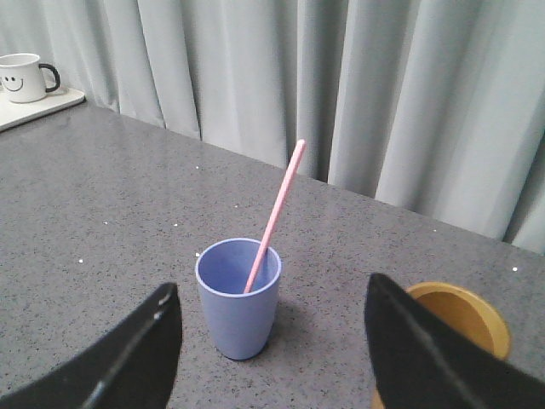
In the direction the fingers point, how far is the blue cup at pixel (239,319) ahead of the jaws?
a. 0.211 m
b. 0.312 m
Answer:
a.
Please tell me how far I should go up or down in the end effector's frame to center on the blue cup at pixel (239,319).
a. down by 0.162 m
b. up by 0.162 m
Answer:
a.
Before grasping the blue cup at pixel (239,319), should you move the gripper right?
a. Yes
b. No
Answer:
b.
